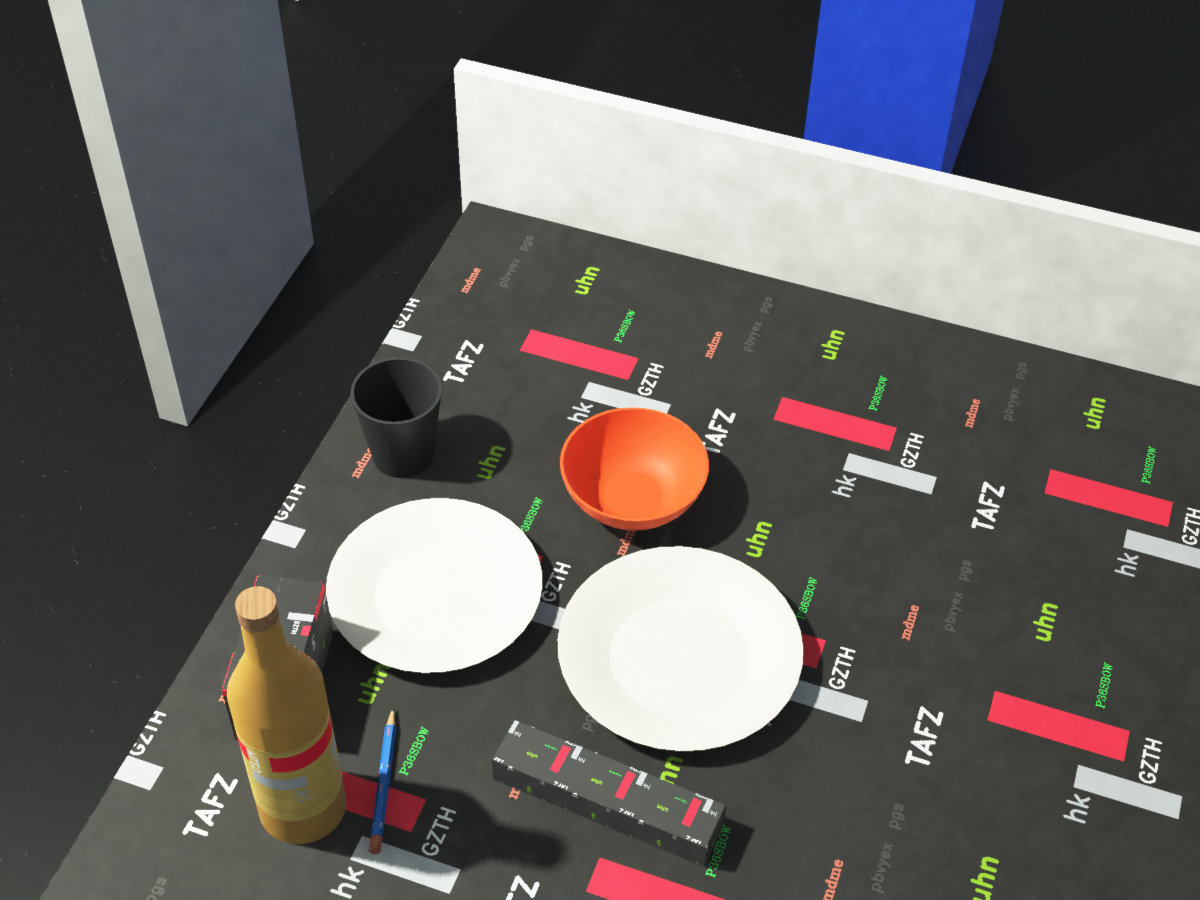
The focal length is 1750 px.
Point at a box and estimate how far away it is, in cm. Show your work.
Pixel: (609, 792)
Edge pixels: (499, 747), (717, 837)
Size in the image = sqrt((717 - 499)**2 + (837 - 747)**2) = 236 px
True size ~ 20.5 cm
Depth = focal length * true size / size in the image = 1750 * 20.5 / 236 = 152.0 cm
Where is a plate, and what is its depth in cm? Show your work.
Pixel: (680, 648)
Edge pixels: (558, 649), (802, 649)
Size in the image = 802 - 558 = 244 px
True size ~ 22.5 cm
Depth = focal length * true size / size in the image = 1750 * 22.5 / 244 = 161.4 cm
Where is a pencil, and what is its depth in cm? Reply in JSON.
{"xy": [383, 785], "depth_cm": 152.8}
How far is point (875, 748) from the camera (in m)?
1.570
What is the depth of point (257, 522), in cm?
288.3
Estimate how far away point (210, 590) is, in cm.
279.2
